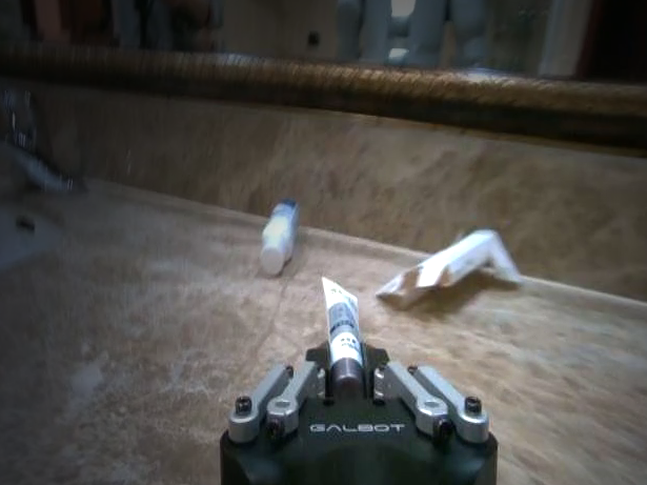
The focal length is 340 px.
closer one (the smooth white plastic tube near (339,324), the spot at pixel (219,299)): smooth white plastic tube near (339,324)
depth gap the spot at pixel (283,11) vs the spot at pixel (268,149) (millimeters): 1960
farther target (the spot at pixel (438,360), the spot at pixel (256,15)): spot at pixel (256,15)
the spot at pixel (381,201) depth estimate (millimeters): 473
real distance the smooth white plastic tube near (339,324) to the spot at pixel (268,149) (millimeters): 335
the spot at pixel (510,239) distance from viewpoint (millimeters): 426
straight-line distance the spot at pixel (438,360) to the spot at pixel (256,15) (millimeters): 2349
